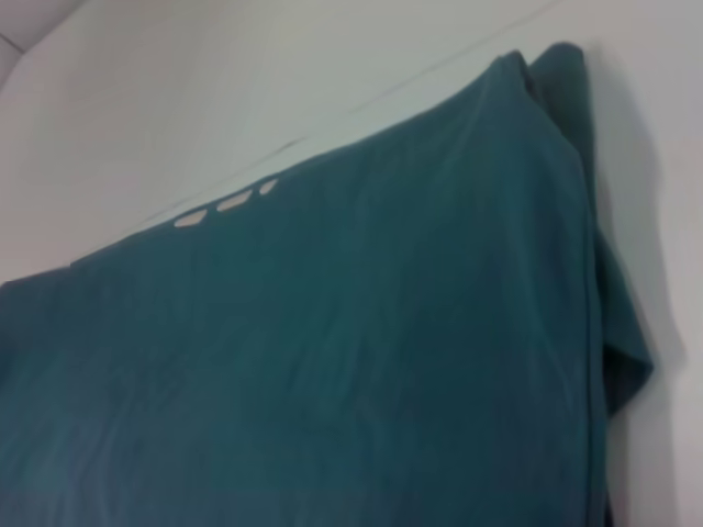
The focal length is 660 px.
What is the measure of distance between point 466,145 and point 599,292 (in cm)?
11.0

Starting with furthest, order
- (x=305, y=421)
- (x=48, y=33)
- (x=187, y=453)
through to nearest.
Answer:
(x=48, y=33) > (x=187, y=453) > (x=305, y=421)

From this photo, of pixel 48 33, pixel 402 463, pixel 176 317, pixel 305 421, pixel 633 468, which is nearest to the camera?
pixel 633 468

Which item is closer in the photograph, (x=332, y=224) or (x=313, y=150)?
(x=332, y=224)

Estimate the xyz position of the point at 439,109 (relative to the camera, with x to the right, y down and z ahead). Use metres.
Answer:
(0.045, -0.087, 0.369)

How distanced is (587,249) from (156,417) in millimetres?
260

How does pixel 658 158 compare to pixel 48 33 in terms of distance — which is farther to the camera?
pixel 48 33

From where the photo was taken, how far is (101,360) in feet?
1.52

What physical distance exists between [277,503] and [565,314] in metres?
0.15

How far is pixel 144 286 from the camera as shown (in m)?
0.48

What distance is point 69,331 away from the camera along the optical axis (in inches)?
20.35

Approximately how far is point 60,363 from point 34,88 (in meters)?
0.65

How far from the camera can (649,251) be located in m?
0.26

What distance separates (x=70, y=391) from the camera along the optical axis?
0.47 metres

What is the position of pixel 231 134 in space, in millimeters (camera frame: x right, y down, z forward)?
(-99, -104, 523)

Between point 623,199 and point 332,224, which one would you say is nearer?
point 623,199

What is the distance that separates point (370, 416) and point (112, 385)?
222mm

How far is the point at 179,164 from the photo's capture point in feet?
1.81

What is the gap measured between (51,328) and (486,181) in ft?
1.29

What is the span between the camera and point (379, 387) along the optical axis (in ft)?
0.97

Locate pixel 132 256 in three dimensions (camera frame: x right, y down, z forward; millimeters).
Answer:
(-174, -8, 516)

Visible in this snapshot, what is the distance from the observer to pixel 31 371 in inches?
20.44

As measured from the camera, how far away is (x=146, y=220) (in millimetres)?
537
